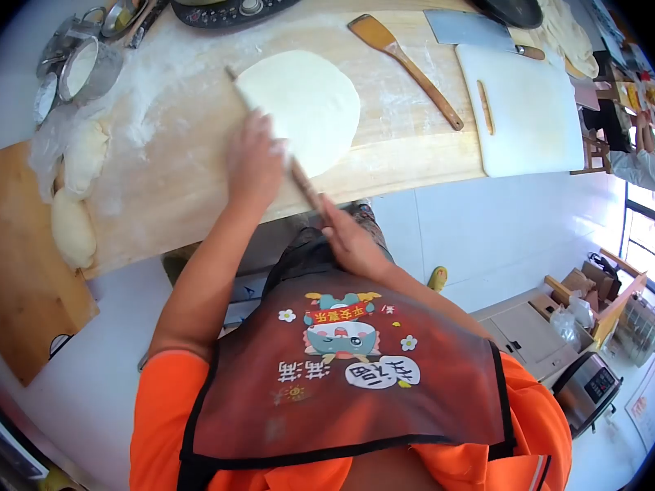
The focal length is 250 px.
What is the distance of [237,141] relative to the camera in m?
0.35

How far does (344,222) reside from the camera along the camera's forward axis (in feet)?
1.35

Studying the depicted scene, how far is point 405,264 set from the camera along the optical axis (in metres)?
1.40

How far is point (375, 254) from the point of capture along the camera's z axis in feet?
1.25

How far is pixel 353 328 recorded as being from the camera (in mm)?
251

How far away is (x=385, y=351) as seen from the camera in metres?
0.23

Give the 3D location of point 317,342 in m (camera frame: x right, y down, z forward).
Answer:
(-0.009, 0.093, 0.231)

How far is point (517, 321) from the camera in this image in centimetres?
117.7

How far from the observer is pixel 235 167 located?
1.147ft

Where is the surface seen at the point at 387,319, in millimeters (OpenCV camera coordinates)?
(64, 77, 254)

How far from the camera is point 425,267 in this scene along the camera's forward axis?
1.37 meters

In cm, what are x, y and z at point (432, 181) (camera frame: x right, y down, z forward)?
(20.2, -12.4, 44.2)
